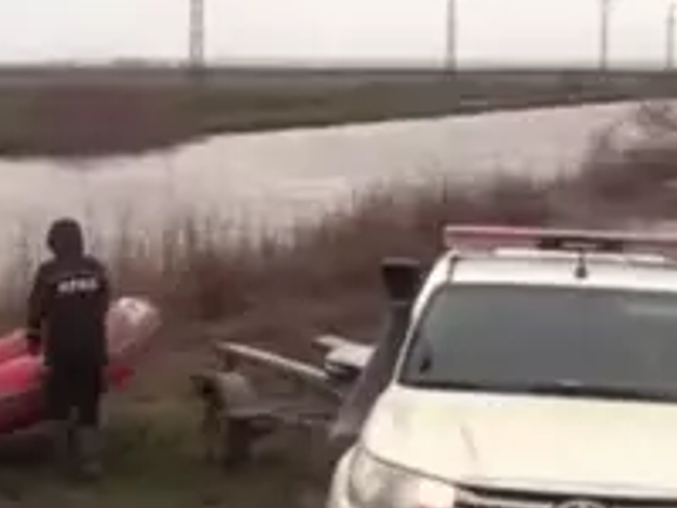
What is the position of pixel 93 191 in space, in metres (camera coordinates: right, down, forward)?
(-5.47, -1.40, 52.96)

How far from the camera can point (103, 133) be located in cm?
6338

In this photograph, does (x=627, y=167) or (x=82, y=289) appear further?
(x=627, y=167)

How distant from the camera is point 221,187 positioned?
54936mm

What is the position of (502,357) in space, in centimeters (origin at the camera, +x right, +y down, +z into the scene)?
(62, 39, 908)

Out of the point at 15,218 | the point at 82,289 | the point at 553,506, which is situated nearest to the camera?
the point at 553,506

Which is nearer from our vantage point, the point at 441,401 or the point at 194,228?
the point at 441,401

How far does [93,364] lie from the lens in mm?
13993

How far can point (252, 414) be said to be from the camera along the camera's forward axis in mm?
14580

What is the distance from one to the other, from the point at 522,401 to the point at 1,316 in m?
13.9

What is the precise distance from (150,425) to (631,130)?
56.2m

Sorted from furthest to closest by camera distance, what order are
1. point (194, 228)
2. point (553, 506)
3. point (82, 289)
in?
point (194, 228)
point (82, 289)
point (553, 506)

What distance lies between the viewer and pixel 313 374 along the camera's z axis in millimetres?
16182

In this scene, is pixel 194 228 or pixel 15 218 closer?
pixel 194 228

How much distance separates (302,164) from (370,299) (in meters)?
42.5

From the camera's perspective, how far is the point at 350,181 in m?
57.1

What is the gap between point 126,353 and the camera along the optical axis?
50.9 feet

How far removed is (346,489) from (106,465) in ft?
22.1

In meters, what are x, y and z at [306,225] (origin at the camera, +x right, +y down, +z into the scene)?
(-0.43, -0.38, 31.83)

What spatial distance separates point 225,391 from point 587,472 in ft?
23.8

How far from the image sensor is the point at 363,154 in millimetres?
73886

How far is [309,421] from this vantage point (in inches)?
590

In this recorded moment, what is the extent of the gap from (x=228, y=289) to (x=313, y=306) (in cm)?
101
